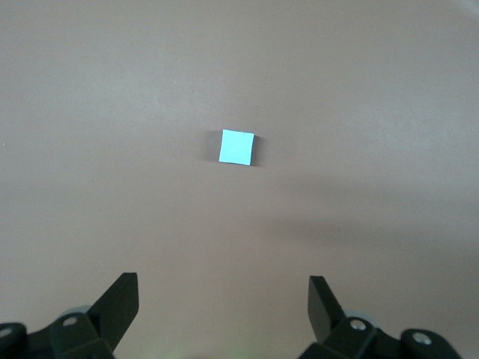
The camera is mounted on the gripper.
If I'm looking through this camera, how far away is the blue block at (x=236, y=143)? Answer in centimetres. Round it. 54 cm
What translation, sideways and vertical only, points the jaws at the blue block at (x=236, y=143)? Answer in centimetres. Round it. 0 cm right / 10 cm up
